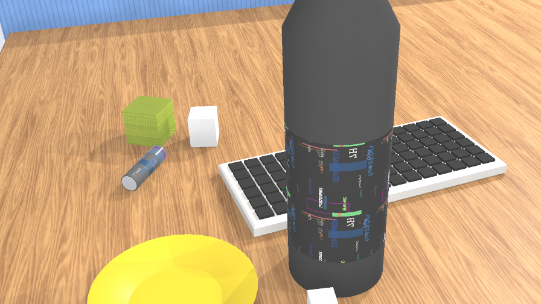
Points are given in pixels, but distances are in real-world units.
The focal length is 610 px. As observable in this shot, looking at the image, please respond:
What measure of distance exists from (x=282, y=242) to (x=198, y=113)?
233mm

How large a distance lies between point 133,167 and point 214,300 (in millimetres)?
224

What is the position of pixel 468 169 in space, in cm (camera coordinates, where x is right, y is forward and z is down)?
(21.9, 68.1, 2.0)

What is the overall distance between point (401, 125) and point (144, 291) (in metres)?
0.39

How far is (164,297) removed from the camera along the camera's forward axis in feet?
1.77

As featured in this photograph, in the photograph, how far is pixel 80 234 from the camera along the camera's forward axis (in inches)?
24.77

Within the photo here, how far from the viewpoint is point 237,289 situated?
53.6cm

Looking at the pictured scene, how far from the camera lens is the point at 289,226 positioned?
0.54 m

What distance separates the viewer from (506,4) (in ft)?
3.98

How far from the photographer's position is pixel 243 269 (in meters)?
0.55

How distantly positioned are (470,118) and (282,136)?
251mm

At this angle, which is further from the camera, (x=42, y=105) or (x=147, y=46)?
(x=147, y=46)

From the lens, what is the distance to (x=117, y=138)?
80.2cm

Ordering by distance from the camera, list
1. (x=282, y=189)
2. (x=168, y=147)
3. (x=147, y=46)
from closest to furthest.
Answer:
(x=282, y=189) → (x=168, y=147) → (x=147, y=46)

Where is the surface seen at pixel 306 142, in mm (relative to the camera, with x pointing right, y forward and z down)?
(27, 469, -8)

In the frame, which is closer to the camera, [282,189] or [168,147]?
[282,189]

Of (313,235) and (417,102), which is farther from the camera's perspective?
(417,102)

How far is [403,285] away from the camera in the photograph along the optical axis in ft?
1.80

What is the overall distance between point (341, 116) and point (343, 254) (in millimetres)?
130

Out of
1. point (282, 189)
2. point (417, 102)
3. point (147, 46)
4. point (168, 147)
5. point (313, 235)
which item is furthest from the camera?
point (147, 46)

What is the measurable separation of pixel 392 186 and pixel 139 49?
1.947 ft

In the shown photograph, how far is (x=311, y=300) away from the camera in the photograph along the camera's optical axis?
506mm

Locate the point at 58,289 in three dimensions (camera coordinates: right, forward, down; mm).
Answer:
(-193, 560, 126)
